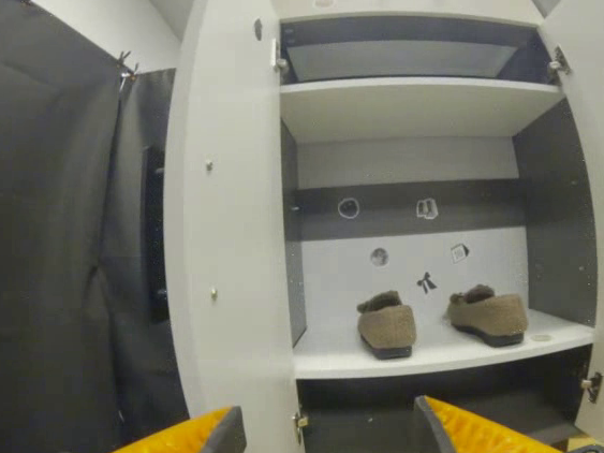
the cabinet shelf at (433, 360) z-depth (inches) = 15.6
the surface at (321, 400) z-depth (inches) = 23.8
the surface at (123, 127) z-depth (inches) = 45.5
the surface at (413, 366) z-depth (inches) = 15.3
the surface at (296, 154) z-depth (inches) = 29.2
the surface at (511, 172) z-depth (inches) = 27.0
